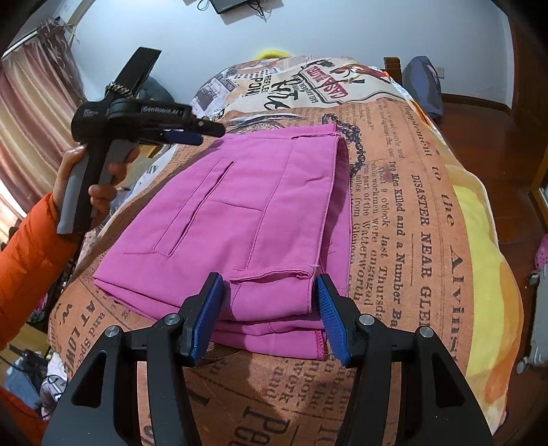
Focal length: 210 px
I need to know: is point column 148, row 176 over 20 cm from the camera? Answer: Yes.
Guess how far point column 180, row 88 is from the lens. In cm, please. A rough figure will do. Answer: 136 cm.
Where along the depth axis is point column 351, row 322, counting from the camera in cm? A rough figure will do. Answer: 7 cm.
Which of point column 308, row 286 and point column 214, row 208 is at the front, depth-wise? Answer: Point column 308, row 286.
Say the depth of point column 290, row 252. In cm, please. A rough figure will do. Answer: 12 cm.
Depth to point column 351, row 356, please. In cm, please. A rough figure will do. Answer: 6 cm.
